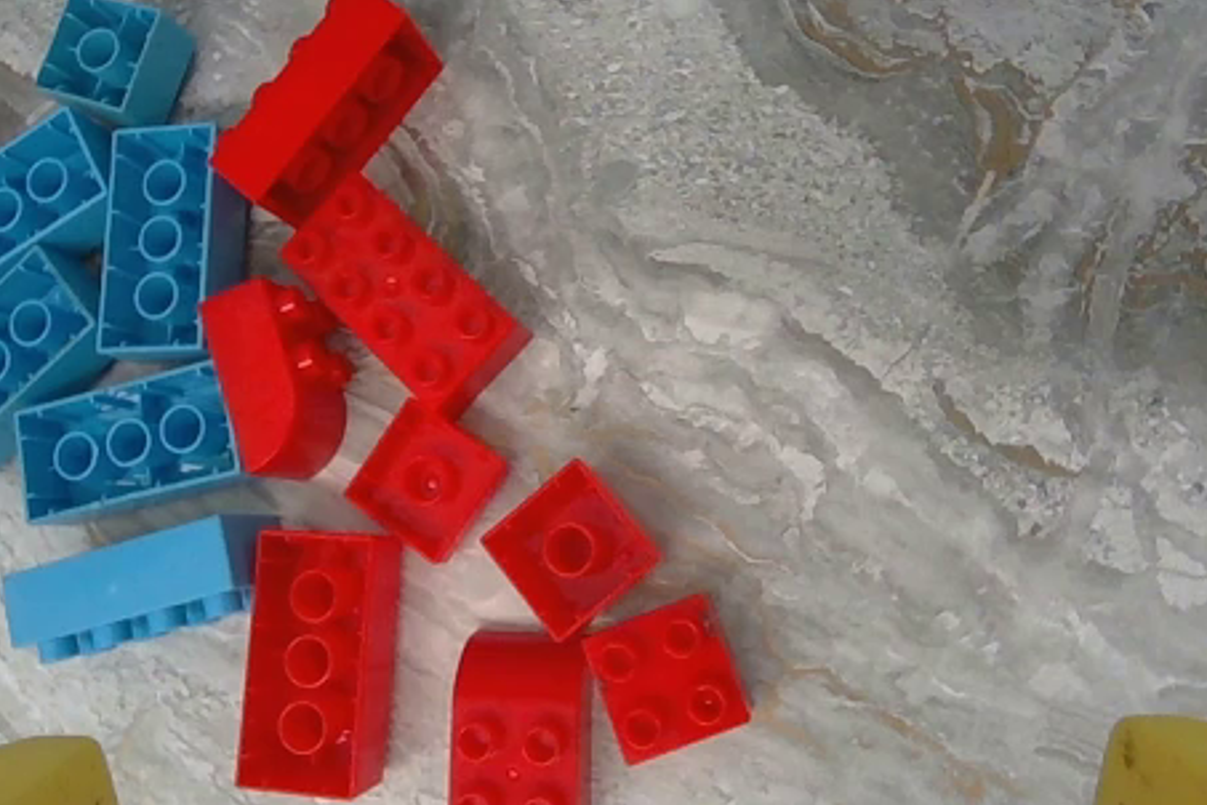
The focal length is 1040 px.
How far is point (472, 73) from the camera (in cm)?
29.8
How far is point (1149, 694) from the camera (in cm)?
24.2
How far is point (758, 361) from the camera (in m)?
0.271
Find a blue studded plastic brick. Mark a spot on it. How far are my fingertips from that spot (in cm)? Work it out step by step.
Where the fingertips would meet: pixel (606, 776), depth ≈ 9.3 cm
Blue studded plastic brick: pixel (174, 219), depth ≈ 28.1 cm
Forward = object depth - fingertip depth = 28.1 - 9.3 = 18.8 cm
Right of the fingertips ≈ -11.5 cm
Down from the fingertips ≈ -7.9 cm
Straight-line distance = √(forward² + right² + down²) = √(18.8² + (-11.5)² + (-7.9)²) = 23.4 cm
